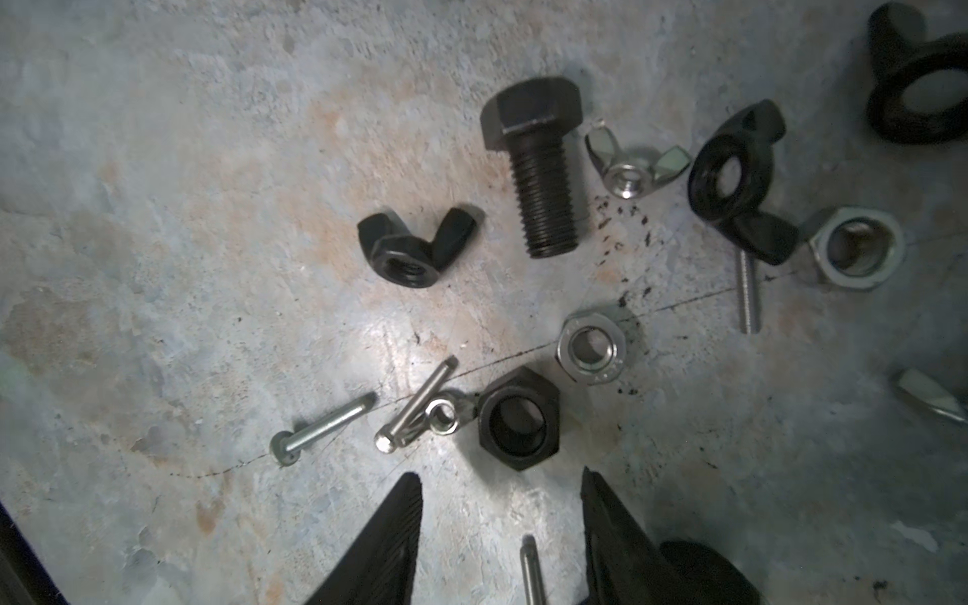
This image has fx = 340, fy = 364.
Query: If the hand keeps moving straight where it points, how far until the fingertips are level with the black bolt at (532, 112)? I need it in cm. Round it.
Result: 3
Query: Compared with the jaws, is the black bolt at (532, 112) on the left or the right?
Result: right
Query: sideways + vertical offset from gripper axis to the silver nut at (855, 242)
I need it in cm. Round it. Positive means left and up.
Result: (-9, 6)
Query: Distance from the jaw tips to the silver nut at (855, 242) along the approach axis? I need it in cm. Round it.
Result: 2
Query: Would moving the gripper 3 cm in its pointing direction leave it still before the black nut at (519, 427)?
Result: no
